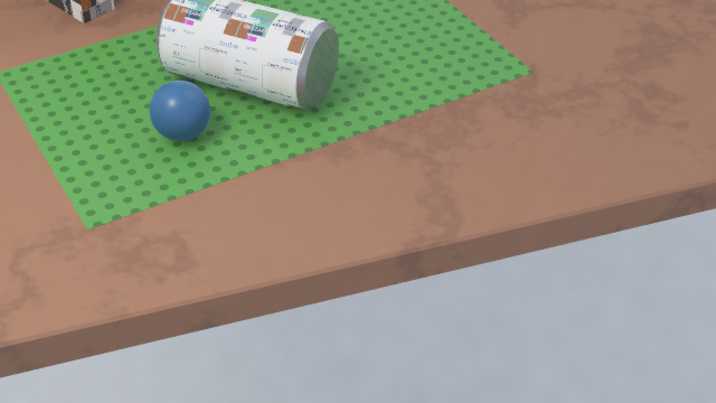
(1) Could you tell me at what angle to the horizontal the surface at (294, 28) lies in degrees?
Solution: 10
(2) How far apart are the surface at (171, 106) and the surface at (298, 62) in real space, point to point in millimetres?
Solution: 93
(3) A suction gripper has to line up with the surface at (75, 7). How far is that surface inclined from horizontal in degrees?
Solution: 89
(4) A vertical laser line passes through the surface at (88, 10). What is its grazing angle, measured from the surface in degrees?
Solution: 0
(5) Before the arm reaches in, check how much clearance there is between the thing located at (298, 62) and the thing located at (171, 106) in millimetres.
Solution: 21
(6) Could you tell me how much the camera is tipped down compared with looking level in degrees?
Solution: 41
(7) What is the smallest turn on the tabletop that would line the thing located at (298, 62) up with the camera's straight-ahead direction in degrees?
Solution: 66
